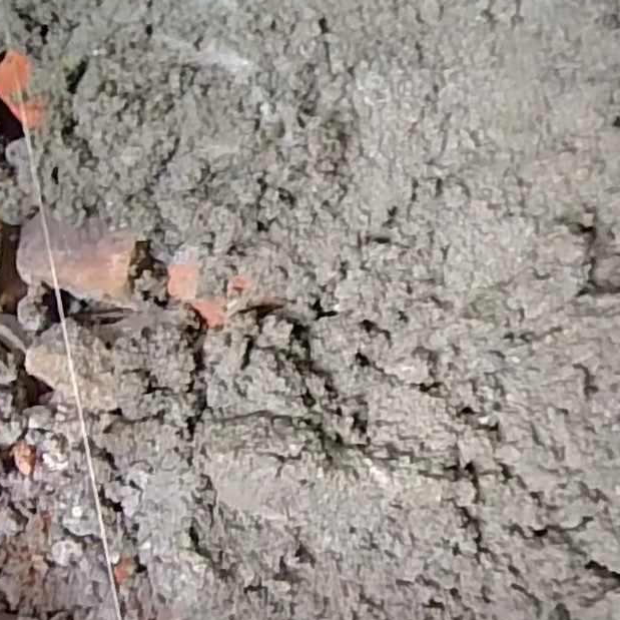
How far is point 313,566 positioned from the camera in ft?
1.125

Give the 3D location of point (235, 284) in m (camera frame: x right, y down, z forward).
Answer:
(-0.037, -0.012, 0.323)

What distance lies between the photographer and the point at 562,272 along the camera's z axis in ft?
0.978

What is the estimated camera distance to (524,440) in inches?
12.51

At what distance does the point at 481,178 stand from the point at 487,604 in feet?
0.698

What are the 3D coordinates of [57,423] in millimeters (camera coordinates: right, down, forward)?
(-140, 62, 354)

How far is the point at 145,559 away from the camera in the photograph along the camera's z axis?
333 millimetres

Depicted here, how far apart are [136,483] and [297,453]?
0.088m

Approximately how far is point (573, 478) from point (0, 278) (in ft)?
1.012

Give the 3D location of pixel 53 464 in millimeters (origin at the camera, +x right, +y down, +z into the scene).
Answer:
(-141, 84, 351)

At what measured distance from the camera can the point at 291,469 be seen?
315 millimetres

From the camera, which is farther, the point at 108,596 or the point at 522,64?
the point at 108,596

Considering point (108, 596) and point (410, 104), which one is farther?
point (108, 596)

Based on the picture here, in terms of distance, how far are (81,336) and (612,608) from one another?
0.943 ft

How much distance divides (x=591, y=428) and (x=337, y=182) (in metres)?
0.162

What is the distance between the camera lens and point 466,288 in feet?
1.061

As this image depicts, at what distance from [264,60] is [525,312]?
6.40 inches

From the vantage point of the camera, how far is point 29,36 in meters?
0.318

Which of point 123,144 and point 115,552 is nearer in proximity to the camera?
point 123,144

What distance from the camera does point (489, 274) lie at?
322mm

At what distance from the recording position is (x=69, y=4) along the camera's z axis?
0.319 m
